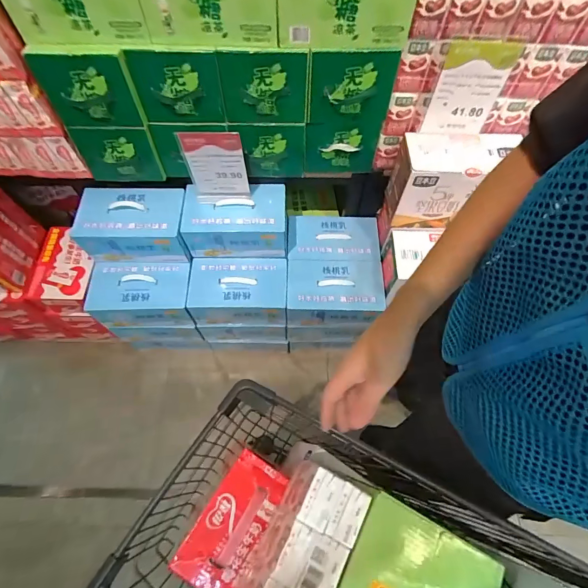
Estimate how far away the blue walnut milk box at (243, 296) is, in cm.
111.3
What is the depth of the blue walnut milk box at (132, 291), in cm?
109.3
